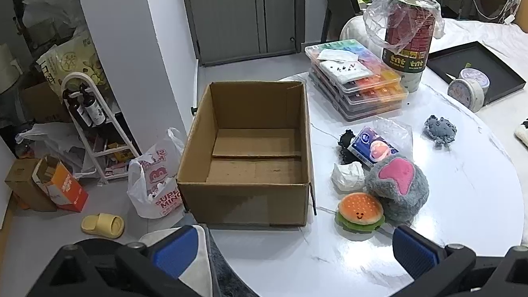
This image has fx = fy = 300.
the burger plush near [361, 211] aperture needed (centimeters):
6.3
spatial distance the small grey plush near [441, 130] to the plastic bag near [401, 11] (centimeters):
23.4
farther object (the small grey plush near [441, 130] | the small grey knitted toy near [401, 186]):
small grey plush
